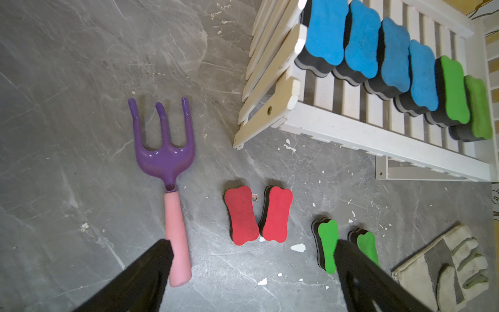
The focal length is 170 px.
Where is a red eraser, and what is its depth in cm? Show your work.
Position in the image: (238, 197)
Opposite edges: (229, 218), (253, 213)
Size in pixels = sqrt((253 - 229)^2 + (218 - 213)^2) = 25 px
Actual size ≈ 3.4 cm
Distance = focal length * actual size / size in pixels = 170 * 3.4 / 25 = 23.1 cm
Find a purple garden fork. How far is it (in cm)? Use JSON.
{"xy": [163, 163], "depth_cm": 22.6}
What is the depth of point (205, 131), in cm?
25.7
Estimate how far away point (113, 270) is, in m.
0.205
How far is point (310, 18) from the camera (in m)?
0.144
